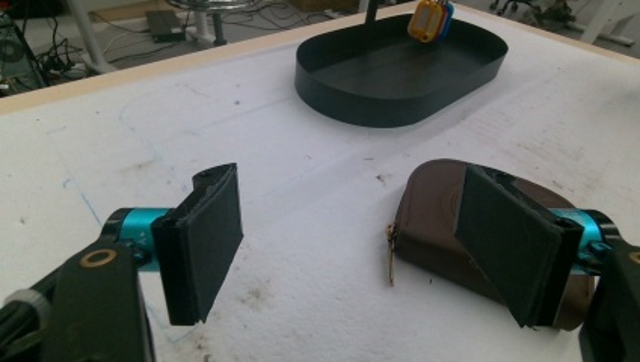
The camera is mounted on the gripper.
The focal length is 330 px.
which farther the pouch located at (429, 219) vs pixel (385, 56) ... pixel (385, 56)
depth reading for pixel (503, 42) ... 0.408 m
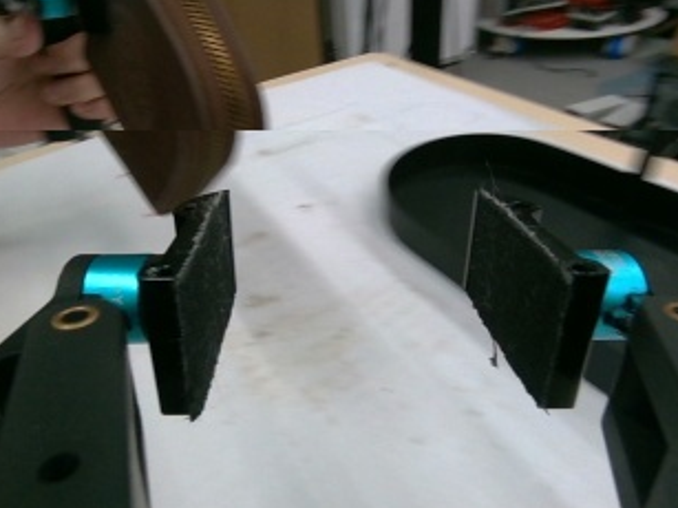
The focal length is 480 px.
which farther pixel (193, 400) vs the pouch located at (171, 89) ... the pouch located at (171, 89)
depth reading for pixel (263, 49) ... 1.922 m
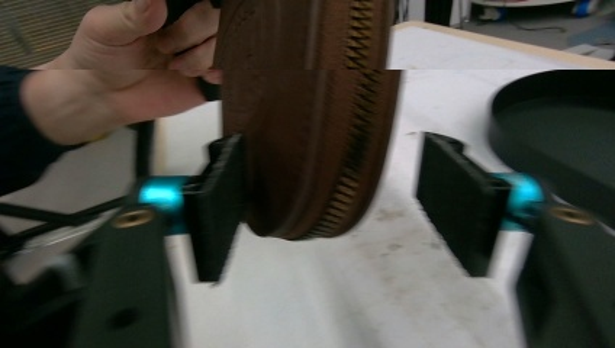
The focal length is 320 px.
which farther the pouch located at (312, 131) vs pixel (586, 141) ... pixel (586, 141)
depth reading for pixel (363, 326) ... 0.184 m
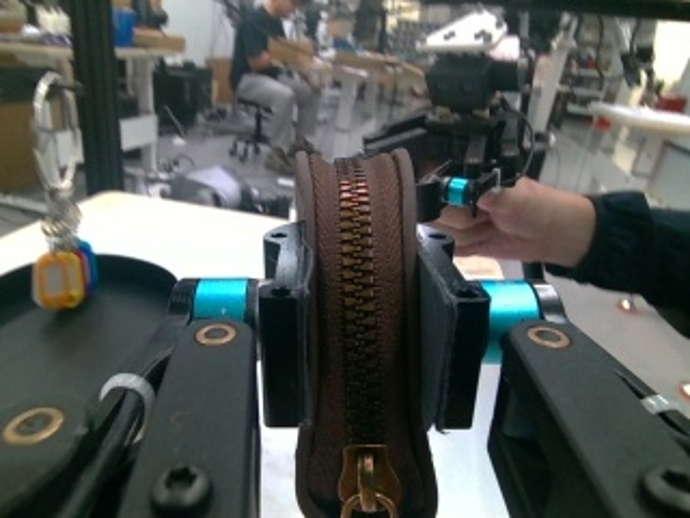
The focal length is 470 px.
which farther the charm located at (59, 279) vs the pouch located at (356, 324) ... the charm
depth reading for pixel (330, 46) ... 2.869 m
